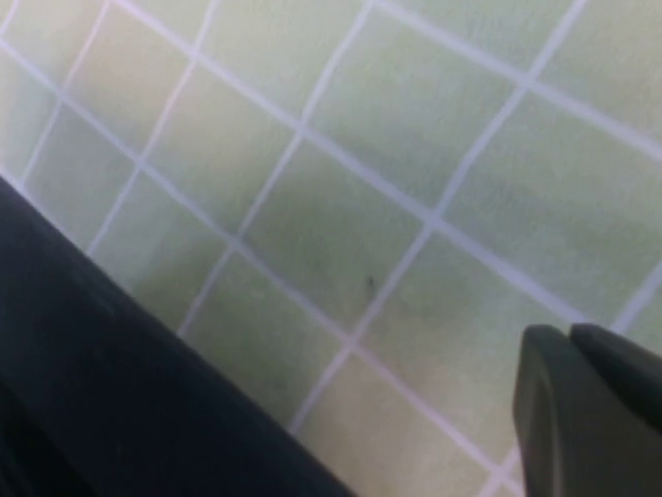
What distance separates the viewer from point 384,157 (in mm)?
192

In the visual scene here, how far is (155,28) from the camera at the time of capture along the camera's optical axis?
9.43 inches

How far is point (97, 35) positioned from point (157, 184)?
7.1cm

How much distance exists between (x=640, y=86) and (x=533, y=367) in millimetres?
91

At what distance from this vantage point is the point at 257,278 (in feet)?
0.694

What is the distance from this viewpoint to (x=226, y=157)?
0.221 m

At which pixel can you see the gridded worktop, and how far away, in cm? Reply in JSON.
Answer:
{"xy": [383, 186], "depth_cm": 19.2}

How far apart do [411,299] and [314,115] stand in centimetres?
6.9

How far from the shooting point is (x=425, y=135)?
0.186 metres

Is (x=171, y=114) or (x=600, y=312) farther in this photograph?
(x=171, y=114)

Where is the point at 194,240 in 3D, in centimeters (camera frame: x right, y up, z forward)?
(-4.8, 0.8, 22.5)

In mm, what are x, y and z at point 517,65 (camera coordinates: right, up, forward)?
(52, 54, 175)

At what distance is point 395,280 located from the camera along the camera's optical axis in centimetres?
18.8

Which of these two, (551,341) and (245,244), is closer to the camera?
(551,341)

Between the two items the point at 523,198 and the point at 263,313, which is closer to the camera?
the point at 523,198

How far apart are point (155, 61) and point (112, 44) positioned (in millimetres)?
24

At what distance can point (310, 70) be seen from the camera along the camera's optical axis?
20.7cm

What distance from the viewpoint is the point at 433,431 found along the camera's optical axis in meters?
0.178
